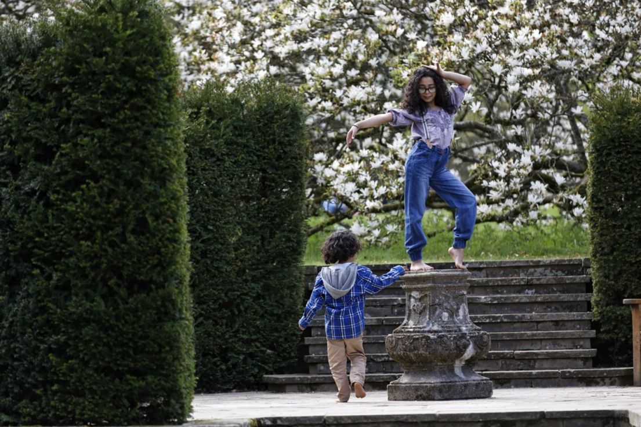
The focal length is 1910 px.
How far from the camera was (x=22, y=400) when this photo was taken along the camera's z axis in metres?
11.4

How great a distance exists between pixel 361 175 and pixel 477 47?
92.1 inches

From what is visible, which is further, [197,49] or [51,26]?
[197,49]

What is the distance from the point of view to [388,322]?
20.7 m

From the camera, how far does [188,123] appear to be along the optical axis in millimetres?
19703

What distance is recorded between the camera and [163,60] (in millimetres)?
11539

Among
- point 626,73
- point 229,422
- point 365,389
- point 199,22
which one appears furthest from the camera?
point 199,22

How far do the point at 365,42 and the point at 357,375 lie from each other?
11641mm

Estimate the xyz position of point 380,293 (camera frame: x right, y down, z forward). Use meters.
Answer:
(0.71, 0.94, 22.41)

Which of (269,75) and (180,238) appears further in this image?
(269,75)

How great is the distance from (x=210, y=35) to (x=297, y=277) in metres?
8.70

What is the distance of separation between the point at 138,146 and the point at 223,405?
5.00m

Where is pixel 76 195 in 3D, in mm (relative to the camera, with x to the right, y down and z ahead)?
(-1421, -103, 11125)

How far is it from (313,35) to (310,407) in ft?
45.2

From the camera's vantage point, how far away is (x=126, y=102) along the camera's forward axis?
11430 millimetres

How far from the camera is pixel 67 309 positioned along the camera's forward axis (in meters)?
11.1

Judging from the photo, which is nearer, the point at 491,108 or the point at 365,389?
the point at 365,389

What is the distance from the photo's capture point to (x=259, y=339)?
20281 millimetres

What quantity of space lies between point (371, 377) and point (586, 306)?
9.29ft

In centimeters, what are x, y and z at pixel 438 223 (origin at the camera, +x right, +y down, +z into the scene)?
(183, 16, 2953)

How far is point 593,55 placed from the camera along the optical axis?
24.8 m

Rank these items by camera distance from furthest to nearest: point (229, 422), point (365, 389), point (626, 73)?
point (626, 73) > point (365, 389) > point (229, 422)

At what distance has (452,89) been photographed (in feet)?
54.3
